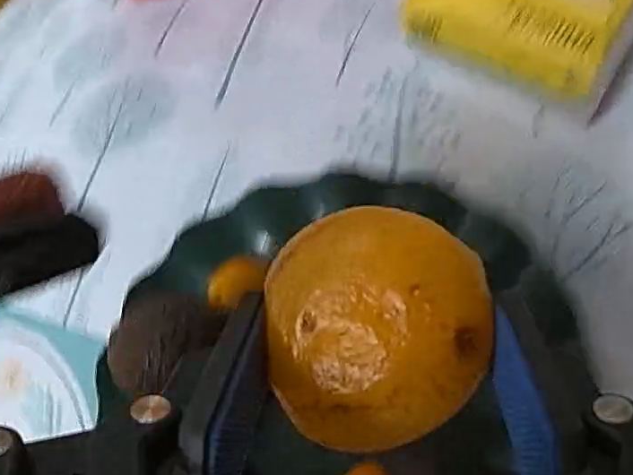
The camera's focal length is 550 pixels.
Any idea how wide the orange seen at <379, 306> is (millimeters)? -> 47 mm
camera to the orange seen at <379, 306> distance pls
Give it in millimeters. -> 102 mm
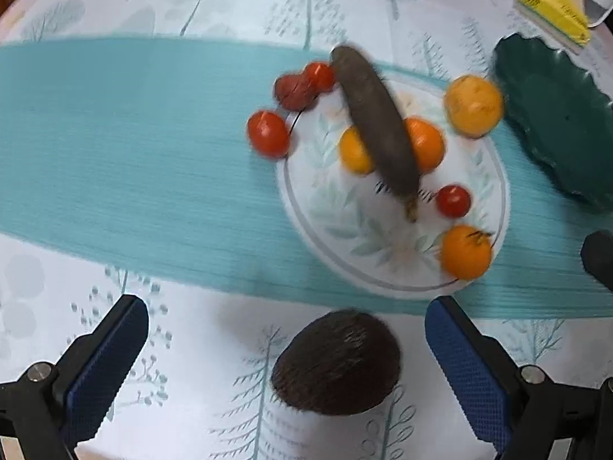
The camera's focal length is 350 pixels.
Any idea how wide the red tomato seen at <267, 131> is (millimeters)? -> 29 mm
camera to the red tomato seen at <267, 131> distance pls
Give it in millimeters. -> 235 mm
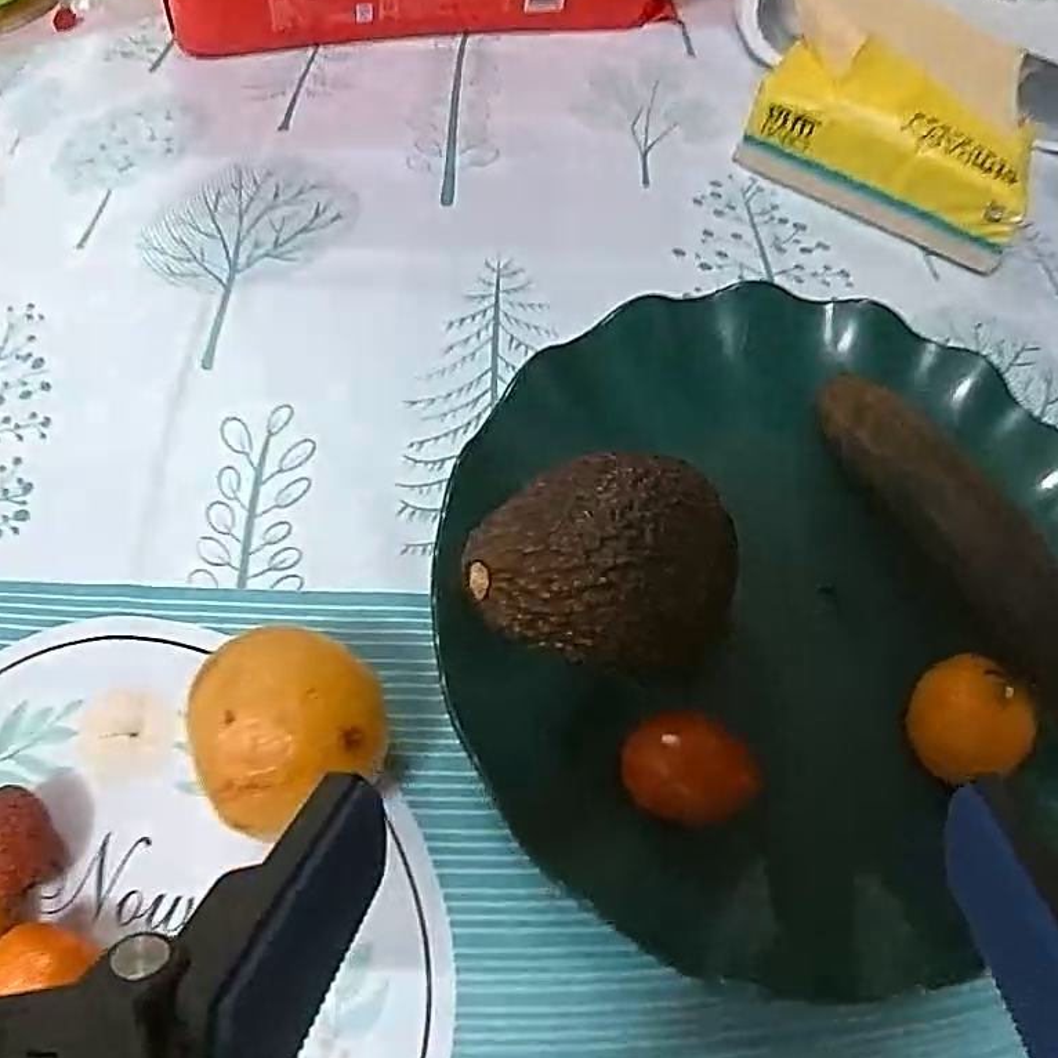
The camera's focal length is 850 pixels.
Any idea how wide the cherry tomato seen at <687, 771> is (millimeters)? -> 30 mm
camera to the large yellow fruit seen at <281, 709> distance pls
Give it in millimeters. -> 180 mm
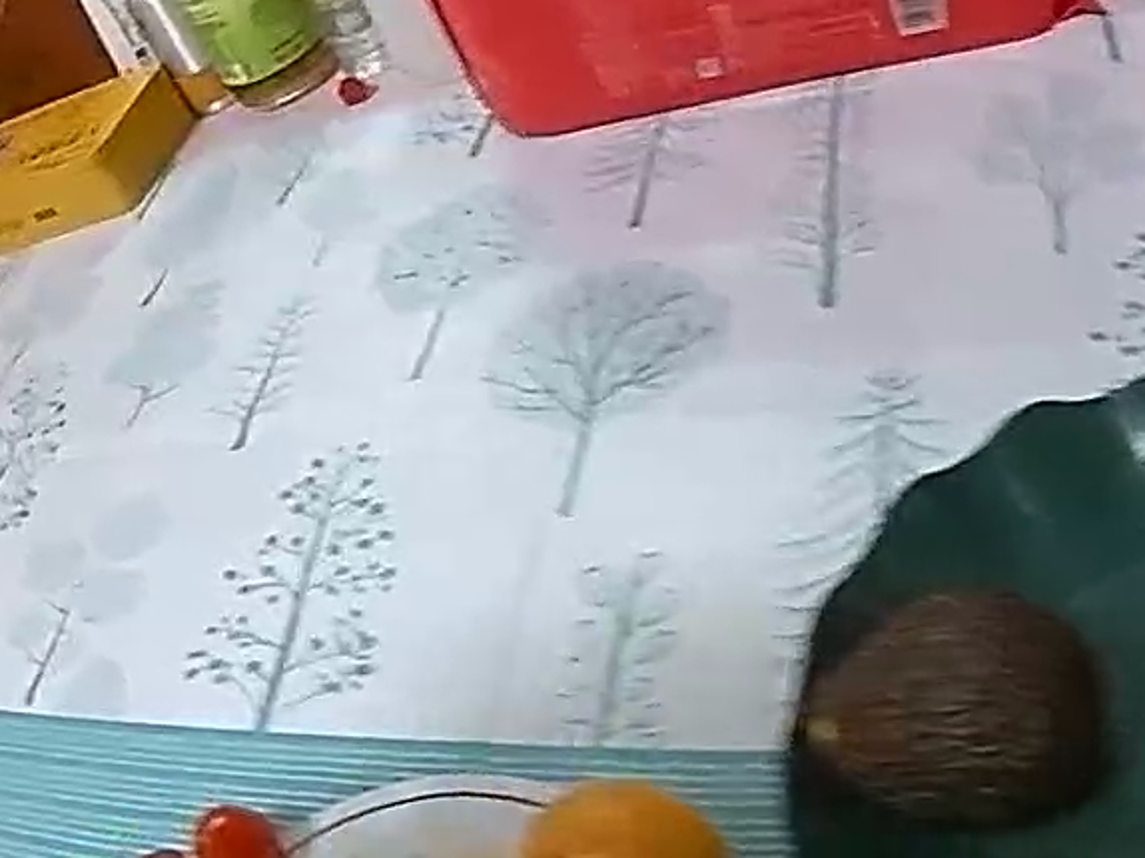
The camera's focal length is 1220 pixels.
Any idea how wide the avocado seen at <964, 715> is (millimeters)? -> 73 mm
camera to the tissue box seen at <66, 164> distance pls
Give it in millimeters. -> 632 mm
